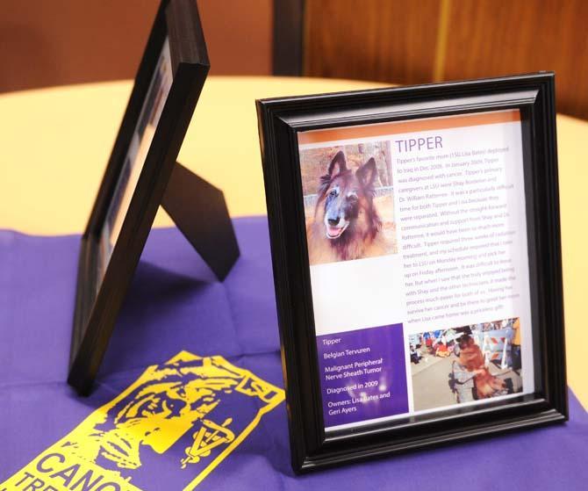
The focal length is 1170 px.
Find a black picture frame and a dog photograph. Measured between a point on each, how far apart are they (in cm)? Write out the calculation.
Black picture frame: at (298, 272), depth ≈ 94.9 cm
Dog photograph: at (348, 202), depth ≈ 95.9 cm
Gap across the image ≈ 7.0 cm
Depth gap = 95.9 - 94.9 = 1.0 cm
Total distance = sqrt(gap across the image^2 + depth gap^2) = sqrt(7.0^2 + 1.0^2) = 7.1 cm
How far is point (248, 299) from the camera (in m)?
1.237
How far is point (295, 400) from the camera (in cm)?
95.7
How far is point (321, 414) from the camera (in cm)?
96.7
